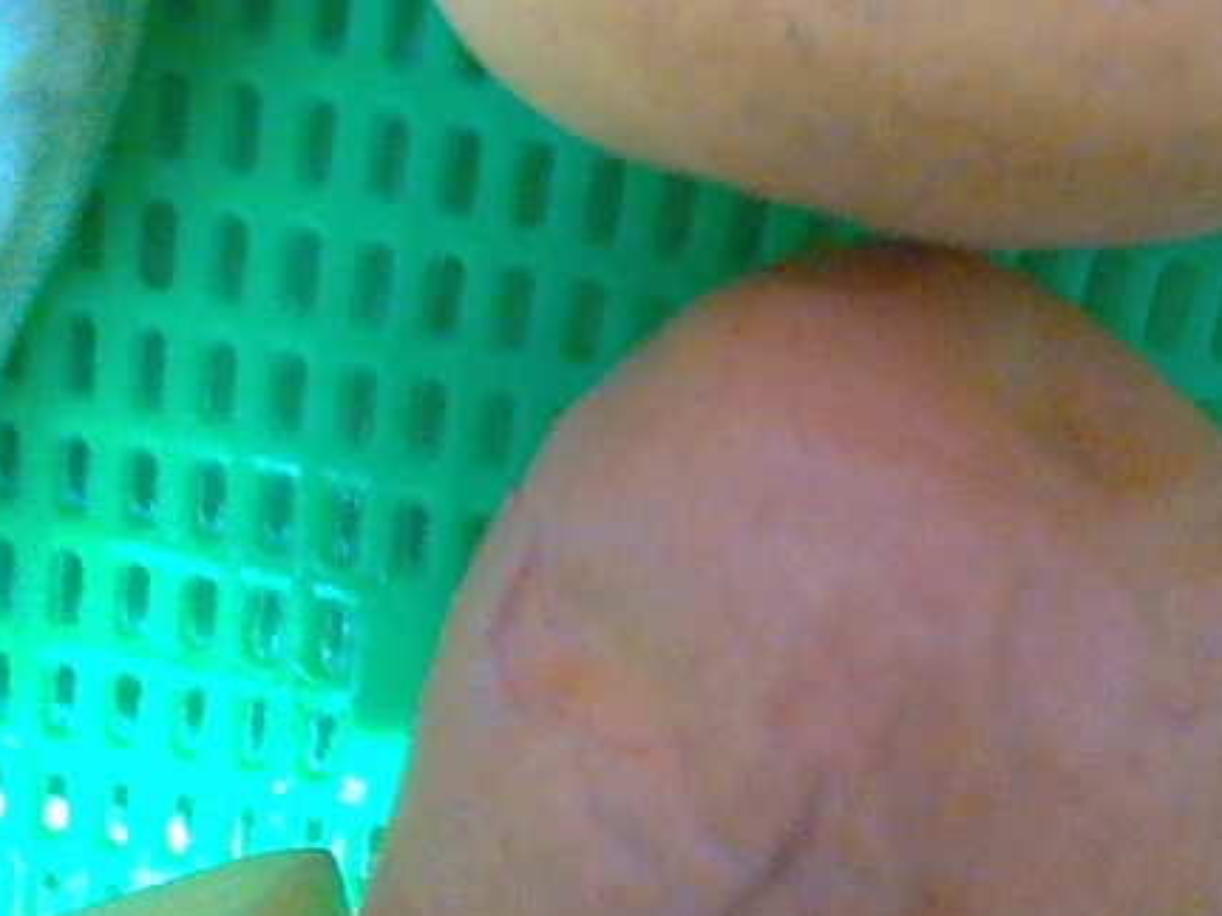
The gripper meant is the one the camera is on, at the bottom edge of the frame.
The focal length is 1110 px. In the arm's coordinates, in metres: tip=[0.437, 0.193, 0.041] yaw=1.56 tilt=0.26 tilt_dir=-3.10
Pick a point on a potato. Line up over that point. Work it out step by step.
Potato: pixel (863, 767)
Spot straight below the gripper: (769, 775)
Gap right in the picture: about 0.006 m
Gap up in the picture: about 0.024 m
Picture right, in the arm's axes = (cos(yaw), sin(yaw)) = (cos(1.56), sin(1.56)) = (0.011, 1.000)
Picture up, in the arm's axes = (-sin(yaw), cos(yaw)) = (-1.000, 0.011)
Move = gap right * picture right + gap up * picture up = 0.006 * (0.011, 1.000) + 0.024 * (-1.000, 0.011) = (-0.024, 0.006) m
Target = tip + move = (0.437, 0.193) + (-0.024, 0.006) = (0.413, 0.199) m
Distance to move = sqrt((-0.024)^2 + 0.006^2) = 0.025 m
Lined up already (within 0.02 m)? 0.025 >= 0.02, so no
